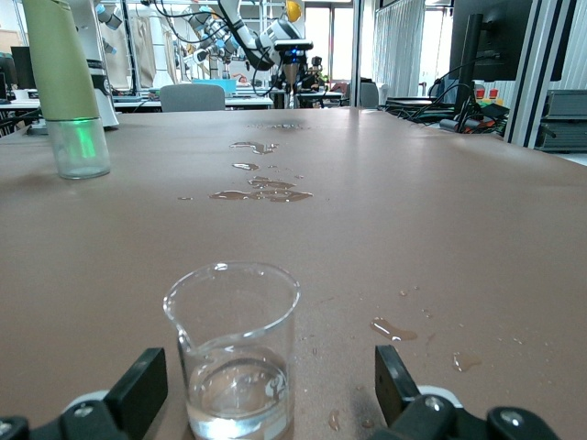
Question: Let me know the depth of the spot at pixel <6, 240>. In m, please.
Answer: I'd estimate 0.322 m.

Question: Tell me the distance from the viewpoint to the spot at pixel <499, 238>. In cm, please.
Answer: 31.9 cm, roughly.

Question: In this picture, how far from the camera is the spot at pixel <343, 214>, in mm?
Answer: Looks like 380 mm.

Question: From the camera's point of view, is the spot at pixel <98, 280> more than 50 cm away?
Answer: No.

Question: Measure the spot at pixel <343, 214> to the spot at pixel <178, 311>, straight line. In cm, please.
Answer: About 25.9 cm apart.

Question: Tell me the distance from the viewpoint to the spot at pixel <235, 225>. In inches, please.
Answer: Looks like 13.9 in.

